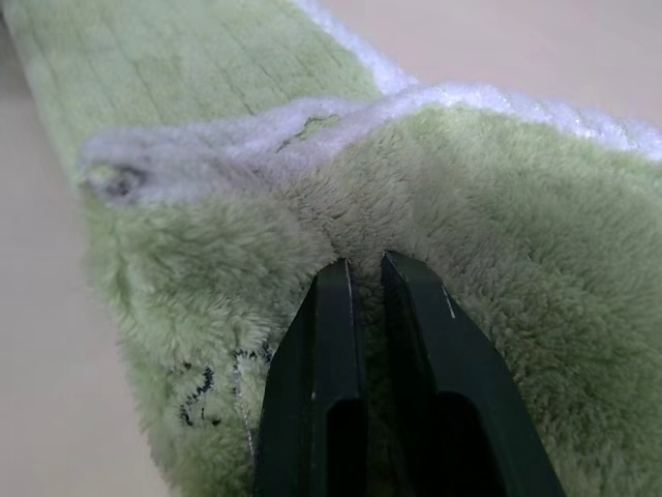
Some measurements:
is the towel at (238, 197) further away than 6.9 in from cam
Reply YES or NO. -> NO
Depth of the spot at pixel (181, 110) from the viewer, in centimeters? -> 11.9 cm
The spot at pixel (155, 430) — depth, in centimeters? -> 7.5 cm
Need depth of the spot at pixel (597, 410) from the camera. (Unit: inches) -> 2.9 in
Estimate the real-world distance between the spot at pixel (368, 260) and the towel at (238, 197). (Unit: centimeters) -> 3.3 cm
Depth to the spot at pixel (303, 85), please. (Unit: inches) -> 5.1 in
